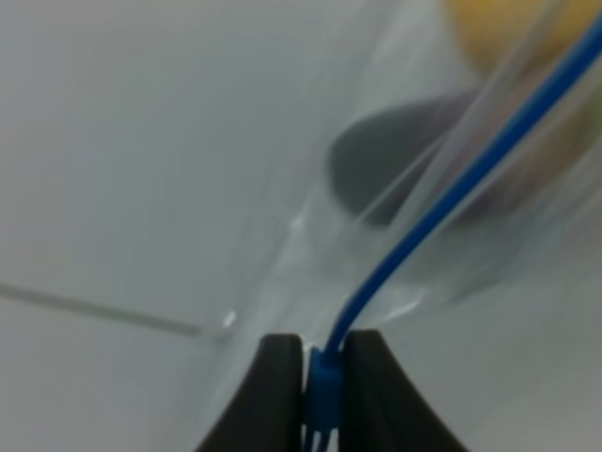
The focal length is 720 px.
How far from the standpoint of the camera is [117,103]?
33.0 centimetres

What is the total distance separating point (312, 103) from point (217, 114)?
0.046 meters

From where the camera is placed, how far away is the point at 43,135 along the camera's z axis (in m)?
0.328

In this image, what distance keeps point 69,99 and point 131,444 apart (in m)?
0.168

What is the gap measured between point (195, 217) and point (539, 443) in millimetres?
192

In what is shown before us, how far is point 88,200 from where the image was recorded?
335 millimetres

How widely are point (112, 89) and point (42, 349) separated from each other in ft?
0.412

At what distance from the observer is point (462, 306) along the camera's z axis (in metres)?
0.337

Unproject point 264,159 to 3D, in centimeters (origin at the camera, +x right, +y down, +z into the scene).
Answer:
(-1.8, -3.3, 35.6)

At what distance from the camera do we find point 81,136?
1.082 ft

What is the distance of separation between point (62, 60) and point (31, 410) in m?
0.163

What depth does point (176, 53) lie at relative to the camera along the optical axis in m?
0.333

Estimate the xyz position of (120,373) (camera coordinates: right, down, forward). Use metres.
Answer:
(-0.087, 0.071, 0.355)

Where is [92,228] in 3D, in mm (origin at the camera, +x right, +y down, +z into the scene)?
(-97, 1, 339)

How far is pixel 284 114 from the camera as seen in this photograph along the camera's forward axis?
0.353 meters

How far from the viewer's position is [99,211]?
33.8cm

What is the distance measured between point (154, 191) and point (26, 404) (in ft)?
0.379

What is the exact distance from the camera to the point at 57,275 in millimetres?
339
